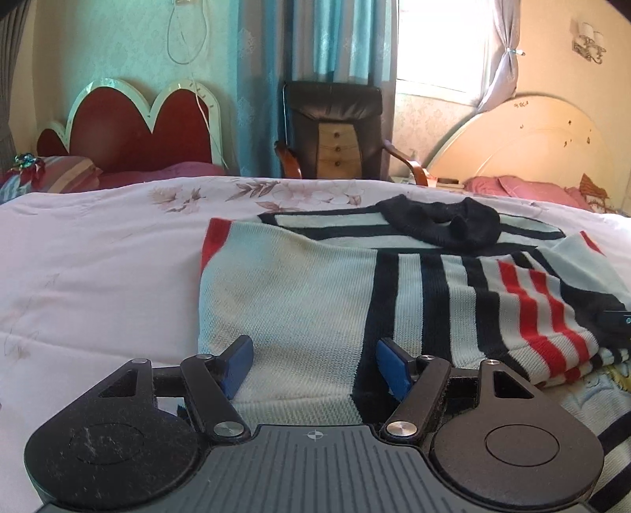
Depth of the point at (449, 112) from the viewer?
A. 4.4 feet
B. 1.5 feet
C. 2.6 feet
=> A
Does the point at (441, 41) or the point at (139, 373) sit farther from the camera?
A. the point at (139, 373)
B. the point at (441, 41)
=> B
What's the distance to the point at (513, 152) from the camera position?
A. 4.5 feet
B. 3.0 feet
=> A
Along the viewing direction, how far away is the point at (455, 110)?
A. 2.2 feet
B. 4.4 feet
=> B
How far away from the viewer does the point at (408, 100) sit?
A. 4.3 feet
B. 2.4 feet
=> A
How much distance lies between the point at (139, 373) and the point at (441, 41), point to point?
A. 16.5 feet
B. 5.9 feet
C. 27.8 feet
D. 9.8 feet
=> B
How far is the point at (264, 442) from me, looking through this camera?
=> 0.2 feet
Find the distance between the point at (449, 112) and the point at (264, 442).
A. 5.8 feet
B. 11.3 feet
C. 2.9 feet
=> A
